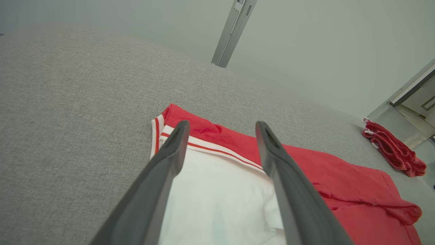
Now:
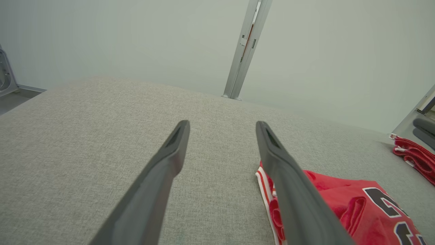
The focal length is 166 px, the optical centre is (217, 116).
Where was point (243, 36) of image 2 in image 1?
[238, 0]
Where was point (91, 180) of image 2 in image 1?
[63, 130]
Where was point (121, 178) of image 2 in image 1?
[96, 130]
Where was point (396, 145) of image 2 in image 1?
[366, 128]
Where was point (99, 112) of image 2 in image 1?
[72, 61]
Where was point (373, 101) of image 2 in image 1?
[353, 87]
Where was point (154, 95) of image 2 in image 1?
[136, 51]
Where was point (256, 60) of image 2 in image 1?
[249, 29]
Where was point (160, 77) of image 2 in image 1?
[144, 36]
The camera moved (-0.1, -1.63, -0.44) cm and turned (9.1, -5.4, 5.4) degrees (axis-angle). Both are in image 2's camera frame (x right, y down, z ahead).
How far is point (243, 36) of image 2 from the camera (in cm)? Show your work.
In image 1: (238, 0)
Lens distortion: small
Without the rotation = (238, 0) rotated by (-9.1, 5.4, -5.4) degrees = (242, 32)
Shift in y = 32 - 36 = -4 px, too small to triangulate
Depth: about 64.3 cm
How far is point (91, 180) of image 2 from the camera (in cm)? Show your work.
In image 1: (63, 130)
Lens distortion: too large to triangulate
Depth: about 18.1 cm
